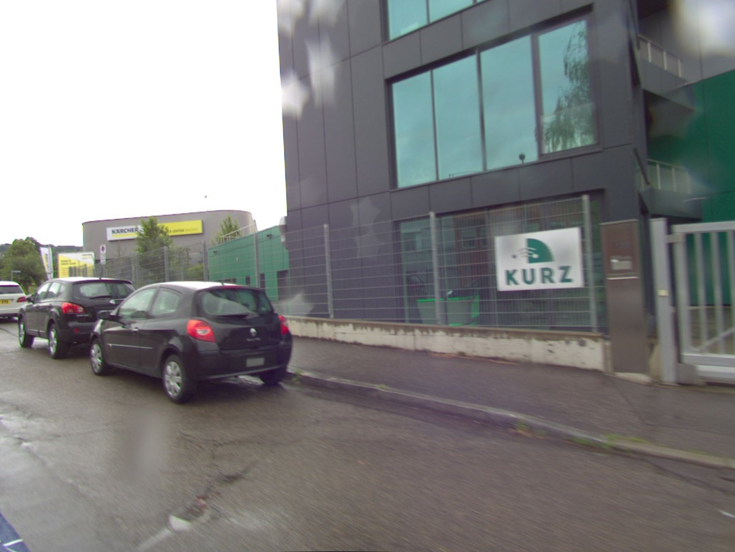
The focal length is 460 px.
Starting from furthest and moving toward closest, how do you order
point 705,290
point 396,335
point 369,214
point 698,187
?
point 698,187 > point 369,214 > point 396,335 > point 705,290

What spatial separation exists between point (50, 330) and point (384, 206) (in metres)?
8.73

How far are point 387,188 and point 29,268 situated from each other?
51.3m

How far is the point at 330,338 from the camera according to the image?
31.2 feet

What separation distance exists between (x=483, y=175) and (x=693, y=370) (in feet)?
21.9

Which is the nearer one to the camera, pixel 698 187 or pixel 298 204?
pixel 298 204

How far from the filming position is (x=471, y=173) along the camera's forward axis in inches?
467

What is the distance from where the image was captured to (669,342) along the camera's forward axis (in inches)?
251

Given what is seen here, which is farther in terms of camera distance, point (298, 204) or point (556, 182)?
point (298, 204)

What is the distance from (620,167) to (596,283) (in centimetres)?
469

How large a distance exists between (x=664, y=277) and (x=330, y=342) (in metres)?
5.68

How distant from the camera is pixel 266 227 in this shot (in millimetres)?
24795

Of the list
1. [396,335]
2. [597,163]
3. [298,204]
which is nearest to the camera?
[396,335]

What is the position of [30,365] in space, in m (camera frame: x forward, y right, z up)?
(7.73, -5.95, -1.54)

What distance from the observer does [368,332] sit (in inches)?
351

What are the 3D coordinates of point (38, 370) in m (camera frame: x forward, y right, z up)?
(8.17, -6.12, -1.70)

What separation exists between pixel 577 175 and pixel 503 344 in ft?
17.2

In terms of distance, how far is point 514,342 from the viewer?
7.27 meters

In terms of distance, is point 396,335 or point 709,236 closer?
point 709,236

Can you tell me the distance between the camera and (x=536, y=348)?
7069 mm

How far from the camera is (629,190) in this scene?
1007 centimetres

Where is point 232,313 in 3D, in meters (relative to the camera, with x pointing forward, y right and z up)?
(5.68, -1.71, -0.46)

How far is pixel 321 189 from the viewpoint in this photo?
14.6 metres
